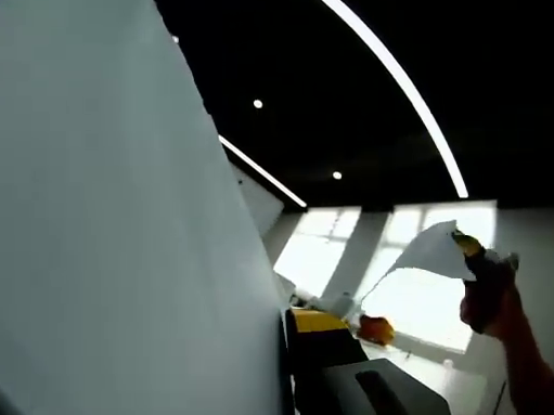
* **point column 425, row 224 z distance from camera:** 264.0 centimeters.
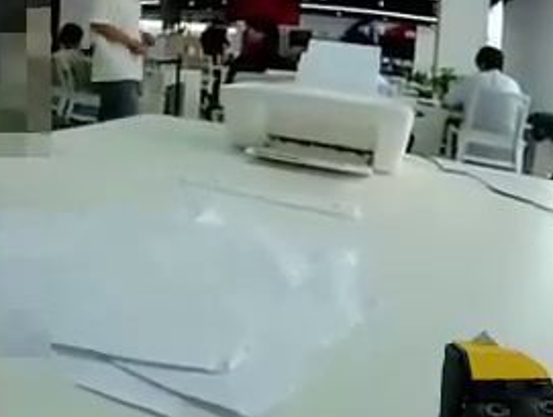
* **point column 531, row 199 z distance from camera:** 82.4 centimeters.
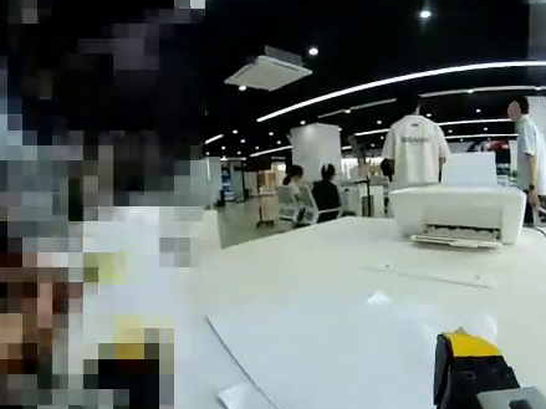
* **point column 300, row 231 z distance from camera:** 99.7 centimeters.
